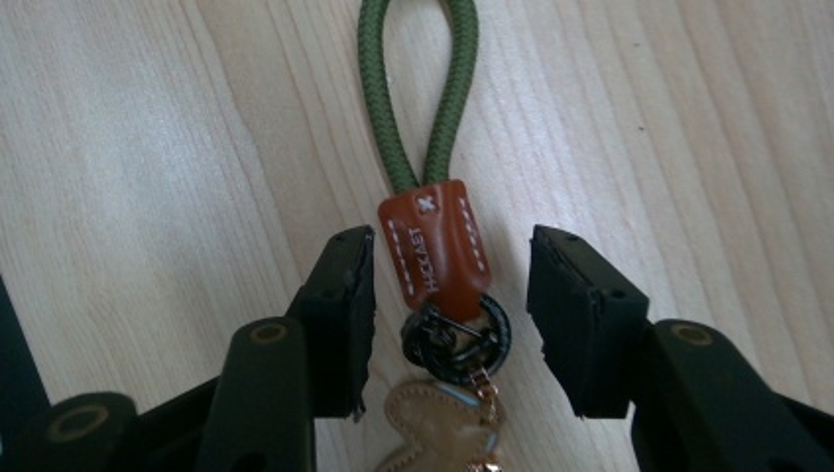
(1) After turning the picture upside down, would the tan bear-shaped charm end up nearer the bottom edge than the orange leather tag seen at (433, 236)?
A) yes
B) no
Solution: B)
(2) Trimming the image upward from its lower edge, which of the tan bear-shaped charm or the orange leather tag seen at (433, 236) is the last to be trimmed off?
A) the tan bear-shaped charm
B) the orange leather tag
Solution: B)
